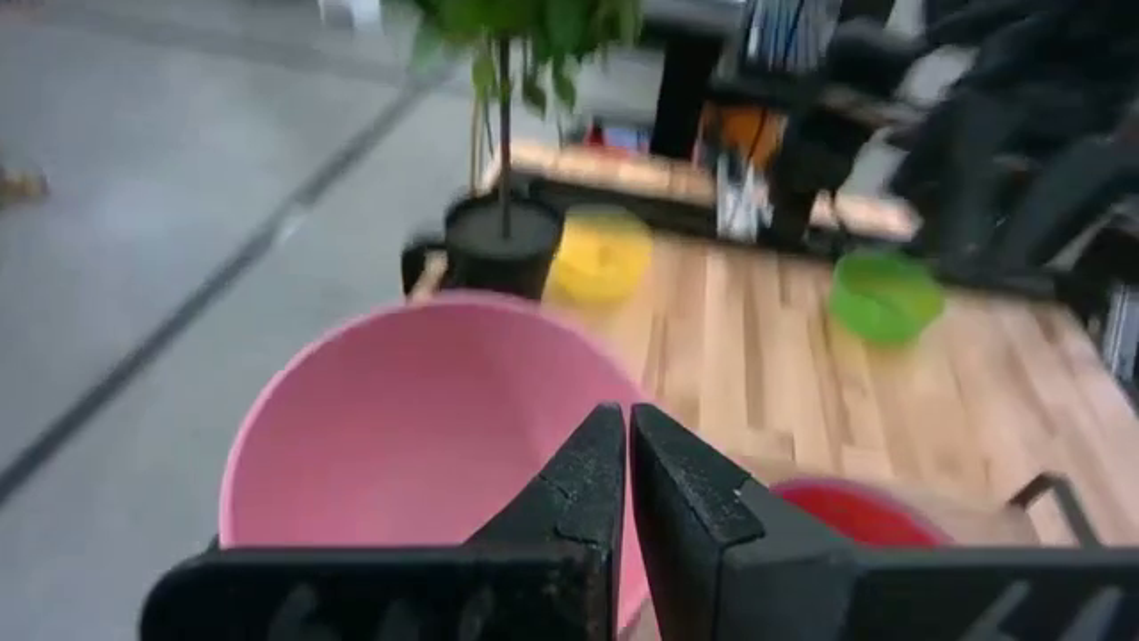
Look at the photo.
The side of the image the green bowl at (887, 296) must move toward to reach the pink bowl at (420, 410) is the left.
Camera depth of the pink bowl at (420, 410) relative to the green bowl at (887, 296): closer.
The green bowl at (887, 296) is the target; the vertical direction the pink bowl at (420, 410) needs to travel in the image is up.
